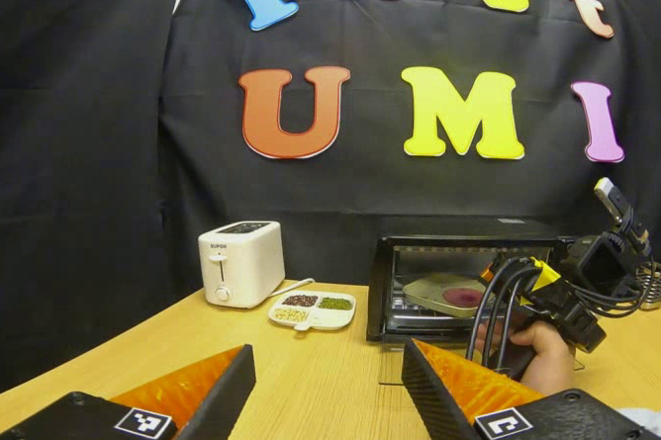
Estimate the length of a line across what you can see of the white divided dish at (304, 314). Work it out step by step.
Real size ≈ 15.7 cm
Edges: (268, 310), (354, 310)
Size in the image = 354 - 268 = 86 px
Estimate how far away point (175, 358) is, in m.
0.371
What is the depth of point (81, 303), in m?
0.537
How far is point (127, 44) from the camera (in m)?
0.585
